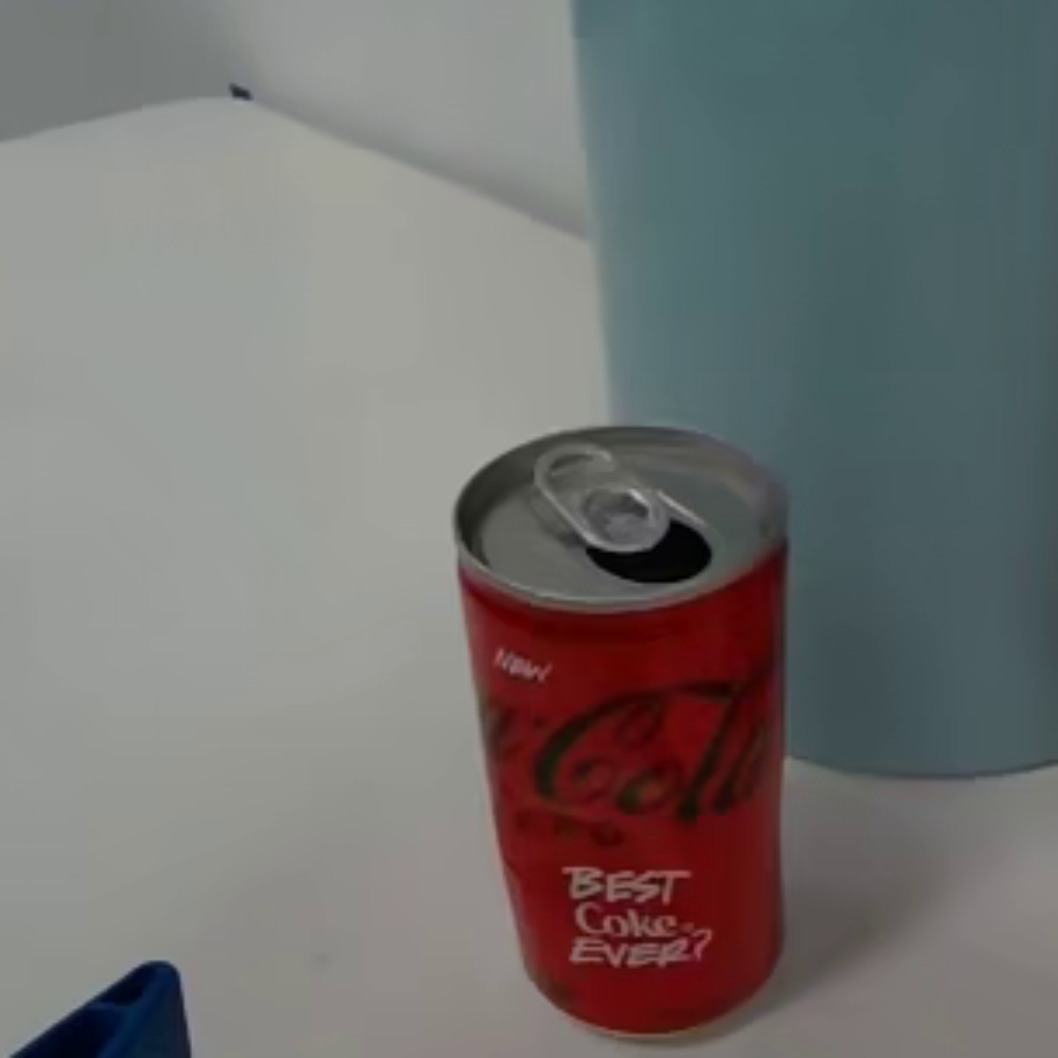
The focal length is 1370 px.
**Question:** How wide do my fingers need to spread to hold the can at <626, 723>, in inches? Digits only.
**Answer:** 1.9

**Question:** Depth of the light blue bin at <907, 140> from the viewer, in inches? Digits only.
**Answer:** 8.8

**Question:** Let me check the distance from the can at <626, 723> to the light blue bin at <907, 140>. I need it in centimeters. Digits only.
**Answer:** 10.7

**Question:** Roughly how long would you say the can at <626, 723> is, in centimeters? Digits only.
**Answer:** 11.0

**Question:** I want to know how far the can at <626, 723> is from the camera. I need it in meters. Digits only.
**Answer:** 0.206

